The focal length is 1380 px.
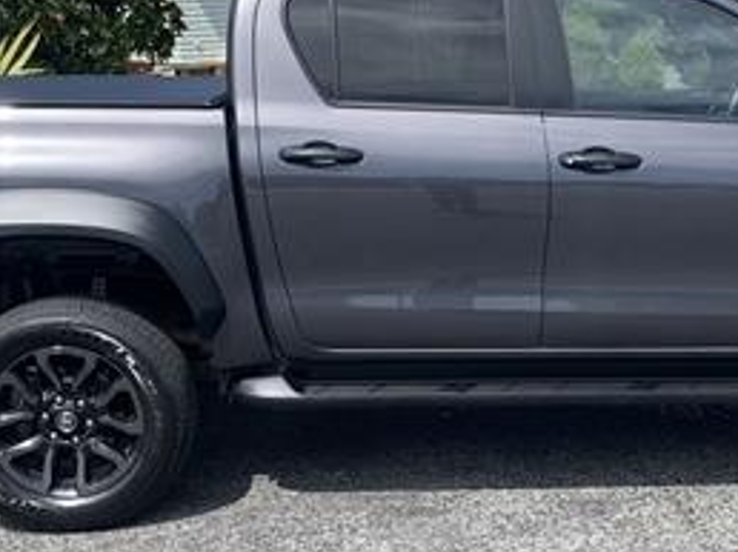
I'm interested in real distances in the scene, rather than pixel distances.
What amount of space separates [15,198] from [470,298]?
59.3 inches

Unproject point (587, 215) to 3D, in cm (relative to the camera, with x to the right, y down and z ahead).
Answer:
(73, -20, 451)

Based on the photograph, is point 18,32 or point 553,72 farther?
point 18,32

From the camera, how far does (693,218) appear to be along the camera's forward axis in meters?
4.51

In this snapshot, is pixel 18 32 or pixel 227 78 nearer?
pixel 227 78

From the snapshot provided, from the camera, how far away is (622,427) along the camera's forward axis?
18.0ft

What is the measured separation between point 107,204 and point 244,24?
0.77 meters

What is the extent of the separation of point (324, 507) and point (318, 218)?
3.37 feet

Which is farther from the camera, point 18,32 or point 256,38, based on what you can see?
point 18,32

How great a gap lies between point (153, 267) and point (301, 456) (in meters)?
1.09

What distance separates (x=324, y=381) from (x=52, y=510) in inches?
39.0

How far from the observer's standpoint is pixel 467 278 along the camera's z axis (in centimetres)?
459

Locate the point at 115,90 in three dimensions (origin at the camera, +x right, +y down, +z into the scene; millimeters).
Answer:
(-917, -678, 5111)

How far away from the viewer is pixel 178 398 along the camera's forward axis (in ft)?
15.1

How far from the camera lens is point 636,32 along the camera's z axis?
185 inches

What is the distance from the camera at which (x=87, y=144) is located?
4536 mm

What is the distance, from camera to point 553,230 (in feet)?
14.9

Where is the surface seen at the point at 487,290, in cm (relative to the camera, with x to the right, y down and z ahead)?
(40, 5, 460)

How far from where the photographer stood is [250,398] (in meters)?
4.72

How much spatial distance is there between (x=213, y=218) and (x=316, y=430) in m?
1.43

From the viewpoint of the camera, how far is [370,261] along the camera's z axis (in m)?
4.58
